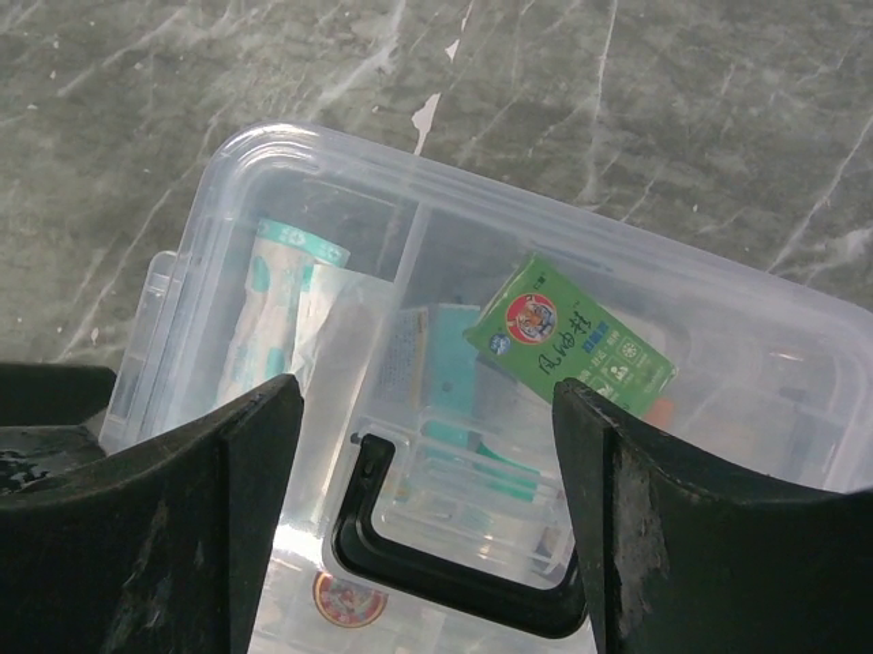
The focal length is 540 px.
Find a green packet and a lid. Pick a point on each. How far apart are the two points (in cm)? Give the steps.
Green packet: at (540, 327), depth ~ 16.0 cm
Lid: at (341, 262), depth ~ 16.0 cm
Offset across the image ~ 6.2 cm
Depth offset = 16.0 - 16.0 = 0.0 cm
Straight-line distance = sqrt(offset across the image**2 + depth offset**2) = sqrt(6.2**2 + 0.0**2) = 6.2 cm
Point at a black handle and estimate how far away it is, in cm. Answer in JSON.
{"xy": [550, 613], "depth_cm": 15.6}
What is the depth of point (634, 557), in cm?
8.5
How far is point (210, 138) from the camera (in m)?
0.283
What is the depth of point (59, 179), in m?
0.287
